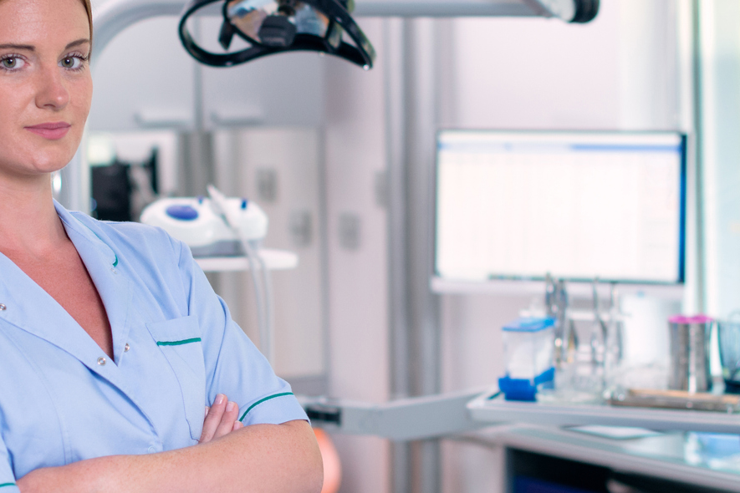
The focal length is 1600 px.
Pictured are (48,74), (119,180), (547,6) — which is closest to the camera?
(48,74)

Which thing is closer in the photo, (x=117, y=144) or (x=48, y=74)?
(x=48, y=74)

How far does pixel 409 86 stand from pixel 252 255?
138 centimetres

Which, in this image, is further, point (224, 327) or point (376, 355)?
point (376, 355)

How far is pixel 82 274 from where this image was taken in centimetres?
167

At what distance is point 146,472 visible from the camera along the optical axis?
5.10 feet

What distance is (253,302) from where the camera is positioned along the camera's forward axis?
14.4 ft

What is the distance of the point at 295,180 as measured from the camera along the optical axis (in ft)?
14.4

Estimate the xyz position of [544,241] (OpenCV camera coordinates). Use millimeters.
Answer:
(368, -11, 3414)

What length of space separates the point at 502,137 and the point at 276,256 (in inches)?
36.7

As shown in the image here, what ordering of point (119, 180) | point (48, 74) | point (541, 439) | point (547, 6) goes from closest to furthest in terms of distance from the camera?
point (48, 74) < point (547, 6) < point (541, 439) < point (119, 180)

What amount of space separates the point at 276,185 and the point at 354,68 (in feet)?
1.32

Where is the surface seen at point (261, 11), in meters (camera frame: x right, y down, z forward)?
(-0.15, -0.32, 2.17)

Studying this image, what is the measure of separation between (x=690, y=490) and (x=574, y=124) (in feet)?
2.80

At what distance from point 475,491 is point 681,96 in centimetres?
105

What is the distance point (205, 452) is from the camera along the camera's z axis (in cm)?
162

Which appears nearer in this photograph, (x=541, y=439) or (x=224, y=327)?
(x=224, y=327)

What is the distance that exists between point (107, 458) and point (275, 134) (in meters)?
2.84

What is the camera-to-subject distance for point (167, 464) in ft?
5.18

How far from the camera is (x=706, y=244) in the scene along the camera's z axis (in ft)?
12.0

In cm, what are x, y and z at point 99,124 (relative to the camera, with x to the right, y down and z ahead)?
(-64, -29, 374)

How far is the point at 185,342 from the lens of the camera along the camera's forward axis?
170 cm

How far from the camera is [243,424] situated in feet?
5.73
